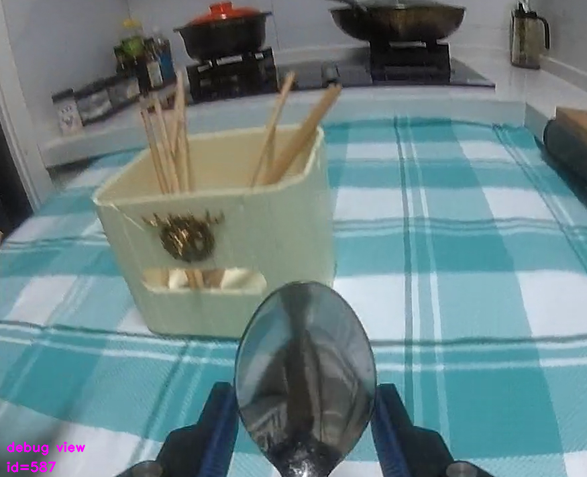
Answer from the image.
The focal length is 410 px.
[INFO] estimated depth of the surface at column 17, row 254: 51.1 cm.
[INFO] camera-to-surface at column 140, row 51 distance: 111.7 cm.
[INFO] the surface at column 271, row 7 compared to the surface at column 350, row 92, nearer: The surface at column 350, row 92.
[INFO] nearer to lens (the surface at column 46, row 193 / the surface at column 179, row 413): The surface at column 179, row 413.
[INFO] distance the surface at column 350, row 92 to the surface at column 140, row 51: 75.2 cm.
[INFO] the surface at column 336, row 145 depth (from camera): 64.6 cm.
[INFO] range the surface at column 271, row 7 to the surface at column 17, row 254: 101.3 cm.
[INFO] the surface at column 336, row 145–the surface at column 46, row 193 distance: 69.2 cm.
